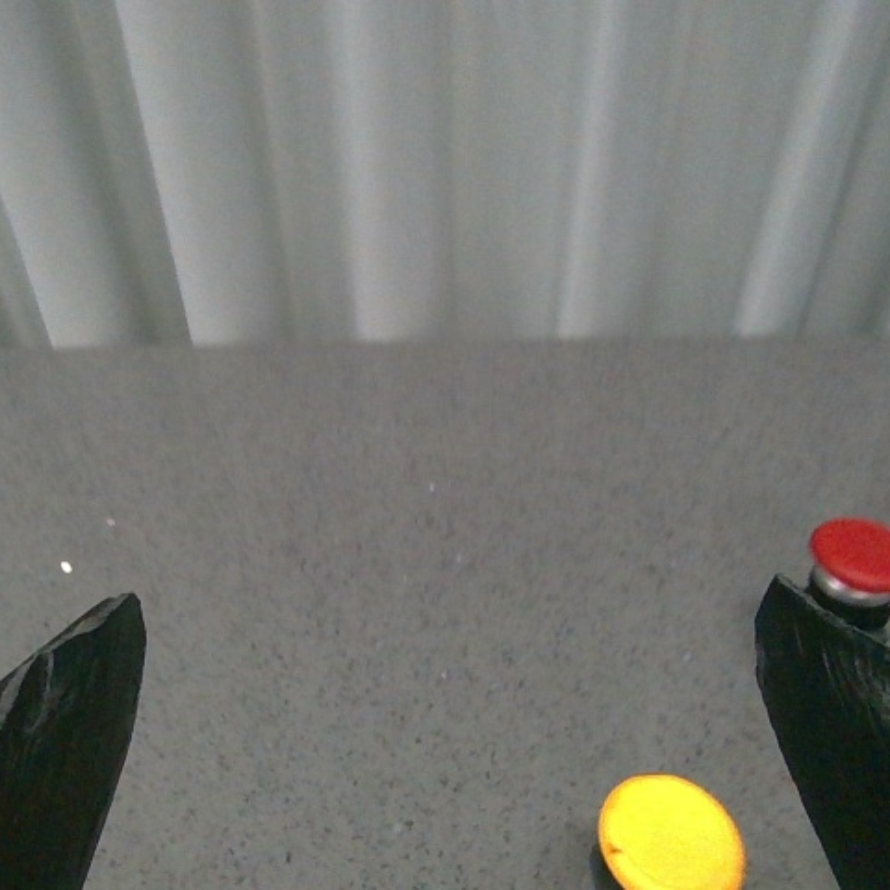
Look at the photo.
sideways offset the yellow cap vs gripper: Right by 73 mm.
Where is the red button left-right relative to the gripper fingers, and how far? Right by 180 mm.
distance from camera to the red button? Around 280 mm.
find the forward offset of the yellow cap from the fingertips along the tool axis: Around 45 mm.
